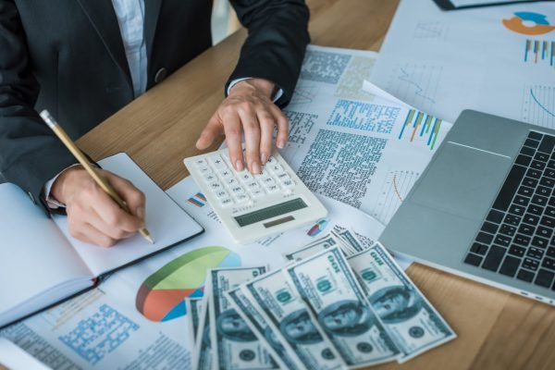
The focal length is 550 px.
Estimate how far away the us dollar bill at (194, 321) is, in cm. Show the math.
Endpoints: (193, 296), (193, 346)
Physical span ≈ 5.7 cm
Apparent span = 346 - 296 = 50 px
Depth = focal length × physical span / apparent span = 550 × 5.7 / 50 = 62.7 cm
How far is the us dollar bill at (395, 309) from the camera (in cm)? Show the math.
Endpoints: (375, 242), (428, 350)
Physical span ≈ 13.7 cm
Apparent span = √((428 - 375)² + (350 - 242)²) = 120 px
Depth = focal length × physical span / apparent span = 550 × 13.7 / 120 = 62.8 cm
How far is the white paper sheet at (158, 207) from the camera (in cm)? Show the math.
Endpoints: (98, 160), (182, 241)
Physical span ≈ 15.3 cm
Apparent span = √((182 - 98)² + (241 - 160)²) = 117 px
Depth = focal length × physical span / apparent span = 550 × 15.3 / 117 = 71.9 cm
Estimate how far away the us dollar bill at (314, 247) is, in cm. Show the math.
Endpoints: (284, 257), (348, 249)
Physical span ≈ 8.2 cm
Apparent span = √((348 - 284)² + (257 - 249)²) = 64 px
Depth = focal length × physical span / apparent span = 550 × 8.2 / 64 = 70.5 cm
